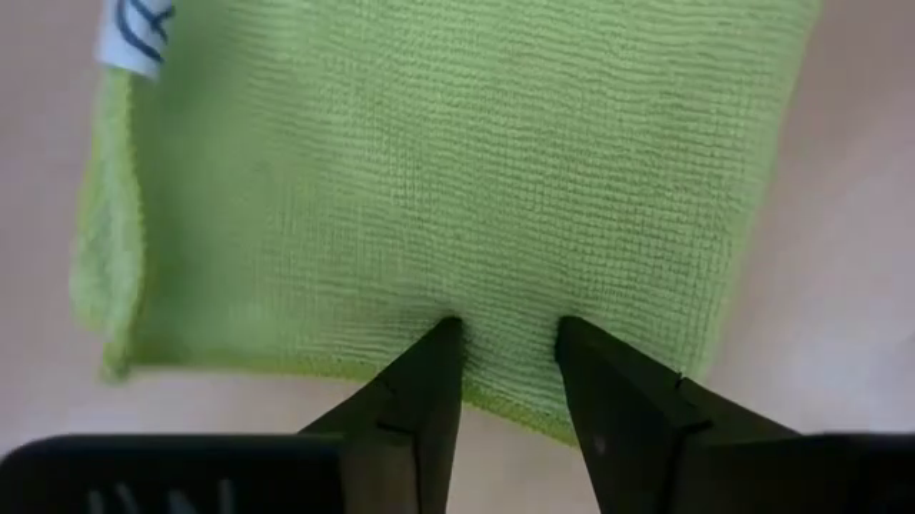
Prompt: How much space is there between your fingertips and the white tag, in centimetres? Digits only.
Response: 10.2

